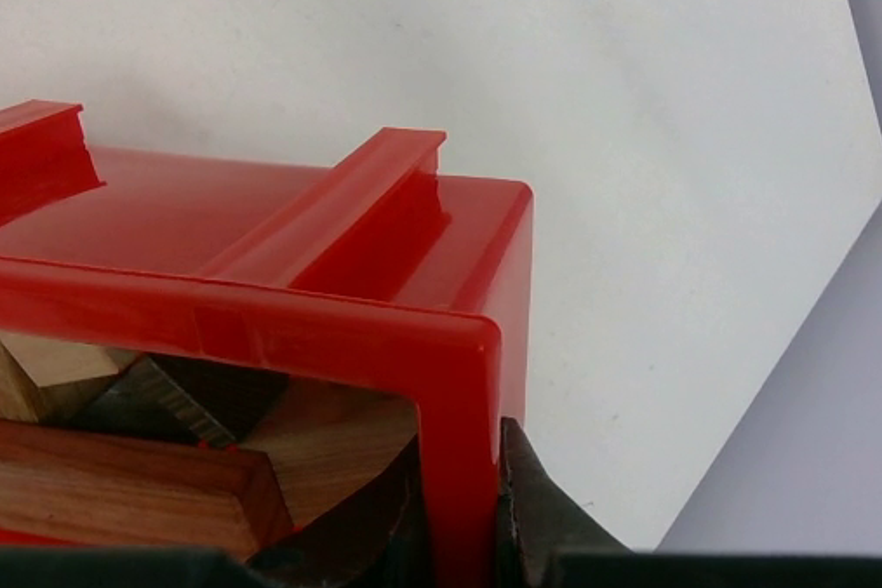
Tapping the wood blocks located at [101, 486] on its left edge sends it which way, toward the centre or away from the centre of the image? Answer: toward the centre
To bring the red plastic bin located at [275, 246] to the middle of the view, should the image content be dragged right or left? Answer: right
